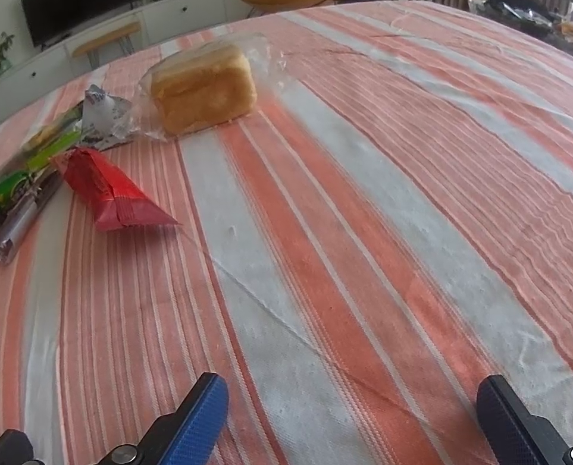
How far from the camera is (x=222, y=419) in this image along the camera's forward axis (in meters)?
0.106

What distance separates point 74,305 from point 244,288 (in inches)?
3.53

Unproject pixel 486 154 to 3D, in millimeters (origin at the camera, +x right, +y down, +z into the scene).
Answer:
(118, -51, 195)

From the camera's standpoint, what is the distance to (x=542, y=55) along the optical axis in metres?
0.352

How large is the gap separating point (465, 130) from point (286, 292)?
16.6cm

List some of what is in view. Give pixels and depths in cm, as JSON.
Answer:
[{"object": "bread", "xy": [205, 88], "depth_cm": 23.2}]

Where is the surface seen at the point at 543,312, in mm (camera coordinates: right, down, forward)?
(102, 30, 118)

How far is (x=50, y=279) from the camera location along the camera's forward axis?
0.173 metres

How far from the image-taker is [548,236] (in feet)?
0.475

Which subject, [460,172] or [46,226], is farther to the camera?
[46,226]

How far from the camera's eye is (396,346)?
0.396ft

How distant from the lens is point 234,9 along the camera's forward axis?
2.364m

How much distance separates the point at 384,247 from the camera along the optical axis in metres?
0.154

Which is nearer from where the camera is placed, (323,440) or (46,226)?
(323,440)

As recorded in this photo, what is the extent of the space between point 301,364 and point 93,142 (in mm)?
252

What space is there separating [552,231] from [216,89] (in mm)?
221

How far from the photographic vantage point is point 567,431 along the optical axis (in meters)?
0.083

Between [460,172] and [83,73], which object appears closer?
[460,172]
